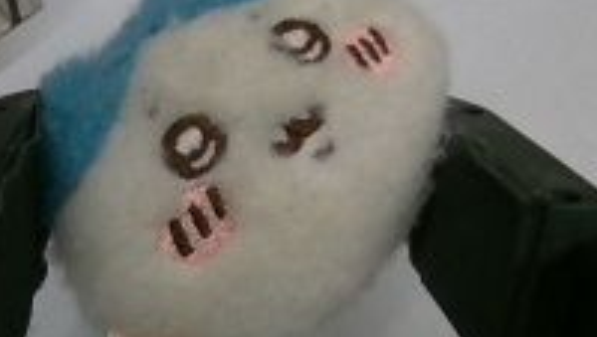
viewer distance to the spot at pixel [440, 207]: 9.0 cm
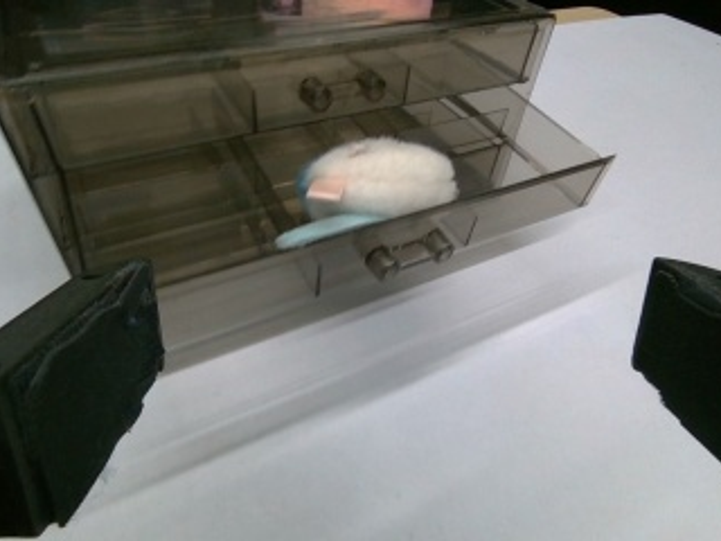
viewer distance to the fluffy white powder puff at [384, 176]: 17.3 cm
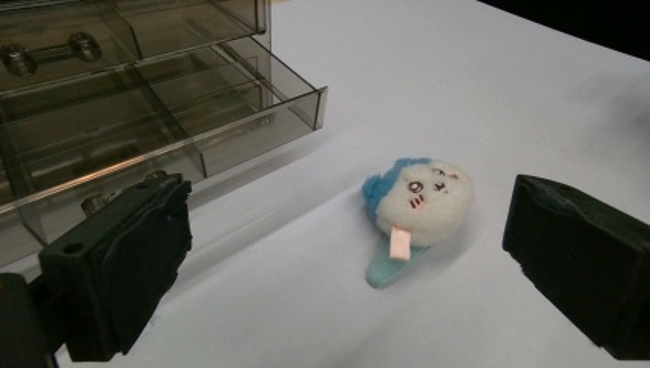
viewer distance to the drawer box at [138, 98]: 19.0 cm
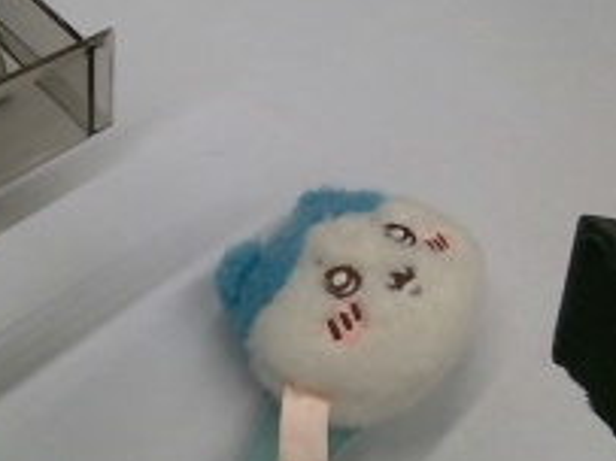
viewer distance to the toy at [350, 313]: 14.6 cm
